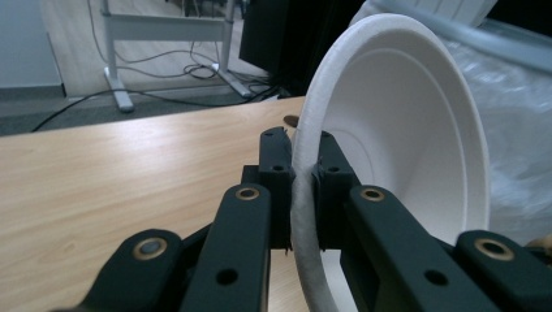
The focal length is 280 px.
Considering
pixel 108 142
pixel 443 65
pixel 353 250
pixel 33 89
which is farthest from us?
pixel 33 89

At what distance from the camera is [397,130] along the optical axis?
7.41 inches

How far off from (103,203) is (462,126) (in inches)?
13.67

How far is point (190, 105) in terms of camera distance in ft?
5.487

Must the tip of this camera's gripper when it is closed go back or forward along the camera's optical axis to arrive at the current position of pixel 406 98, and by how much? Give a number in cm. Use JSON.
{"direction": "forward", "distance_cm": 6.7}

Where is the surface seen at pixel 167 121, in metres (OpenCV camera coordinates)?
(-0.178, -0.057, 0.463)

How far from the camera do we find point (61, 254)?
26.0 cm

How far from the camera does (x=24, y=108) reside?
1.321m

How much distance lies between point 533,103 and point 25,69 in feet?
5.929

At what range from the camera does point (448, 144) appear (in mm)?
187

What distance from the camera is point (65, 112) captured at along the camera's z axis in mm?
1372

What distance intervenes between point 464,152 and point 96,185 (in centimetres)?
36.7

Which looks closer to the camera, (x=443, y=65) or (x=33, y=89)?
(x=443, y=65)

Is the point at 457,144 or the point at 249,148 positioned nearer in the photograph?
the point at 457,144

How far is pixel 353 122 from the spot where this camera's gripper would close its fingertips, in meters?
0.081

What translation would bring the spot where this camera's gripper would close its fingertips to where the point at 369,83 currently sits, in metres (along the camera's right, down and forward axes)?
(0.045, -0.045, 0.056)

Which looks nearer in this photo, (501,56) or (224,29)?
(501,56)

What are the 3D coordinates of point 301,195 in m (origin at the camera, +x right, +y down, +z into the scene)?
(0.008, 0.012, 0.089)

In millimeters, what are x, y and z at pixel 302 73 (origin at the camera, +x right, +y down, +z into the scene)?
(180, -560, 1908)

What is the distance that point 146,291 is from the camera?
0.048 meters

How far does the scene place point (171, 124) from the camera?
18.06 inches

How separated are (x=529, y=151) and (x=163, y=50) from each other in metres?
2.427

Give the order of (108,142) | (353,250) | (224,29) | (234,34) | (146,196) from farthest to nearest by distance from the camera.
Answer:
1. (234,34)
2. (224,29)
3. (108,142)
4. (146,196)
5. (353,250)

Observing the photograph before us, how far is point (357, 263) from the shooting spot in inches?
2.98

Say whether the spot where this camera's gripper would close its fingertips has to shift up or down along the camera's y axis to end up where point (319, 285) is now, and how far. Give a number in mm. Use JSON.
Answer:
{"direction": "down", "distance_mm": 38}

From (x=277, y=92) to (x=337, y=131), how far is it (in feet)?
6.247

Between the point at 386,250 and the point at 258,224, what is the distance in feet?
0.091
